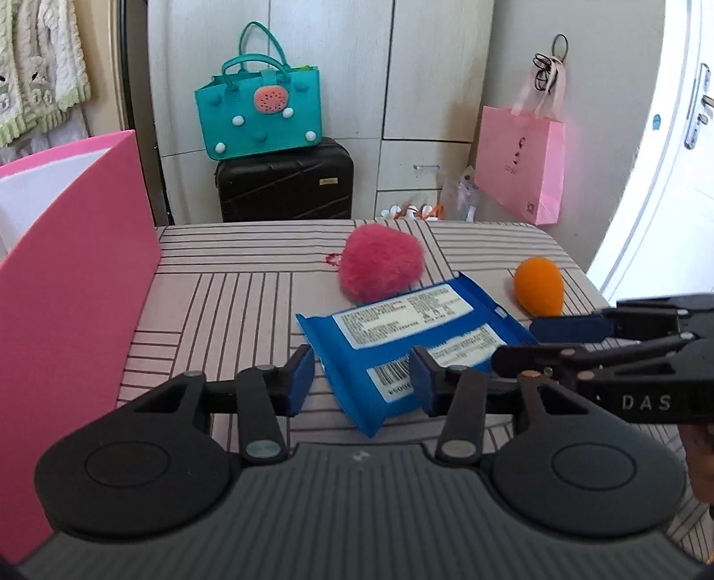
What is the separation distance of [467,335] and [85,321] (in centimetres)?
22.0

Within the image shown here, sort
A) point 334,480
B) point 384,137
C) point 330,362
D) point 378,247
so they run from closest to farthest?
point 334,480
point 330,362
point 378,247
point 384,137

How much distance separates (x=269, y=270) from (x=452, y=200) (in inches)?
39.57

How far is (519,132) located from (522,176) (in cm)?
11.9

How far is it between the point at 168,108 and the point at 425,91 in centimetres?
79.4

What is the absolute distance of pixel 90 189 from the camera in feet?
0.43

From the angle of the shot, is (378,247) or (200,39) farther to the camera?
(200,39)

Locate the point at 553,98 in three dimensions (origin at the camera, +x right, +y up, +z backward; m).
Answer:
(0.486, 0.444, -0.644)

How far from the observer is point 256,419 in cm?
7.4

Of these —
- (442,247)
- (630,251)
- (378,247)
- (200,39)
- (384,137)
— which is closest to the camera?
(378,247)

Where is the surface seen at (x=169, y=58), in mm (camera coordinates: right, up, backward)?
(-531, 607, -671)

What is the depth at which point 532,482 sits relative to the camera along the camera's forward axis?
1.75 inches

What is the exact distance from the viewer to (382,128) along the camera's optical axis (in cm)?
99.2

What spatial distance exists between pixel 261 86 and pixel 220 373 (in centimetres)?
70.9

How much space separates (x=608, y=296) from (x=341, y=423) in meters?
0.86

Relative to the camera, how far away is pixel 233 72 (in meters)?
0.75

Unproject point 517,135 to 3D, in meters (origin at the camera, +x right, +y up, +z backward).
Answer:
(0.416, 0.368, -0.752)

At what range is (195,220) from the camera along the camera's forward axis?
3.336 ft

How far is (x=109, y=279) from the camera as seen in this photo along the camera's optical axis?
156 mm

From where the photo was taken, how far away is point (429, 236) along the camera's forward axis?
12.06 inches

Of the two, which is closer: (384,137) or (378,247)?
(378,247)

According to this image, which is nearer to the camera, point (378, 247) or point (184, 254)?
point (378, 247)

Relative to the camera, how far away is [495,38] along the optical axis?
0.85 m
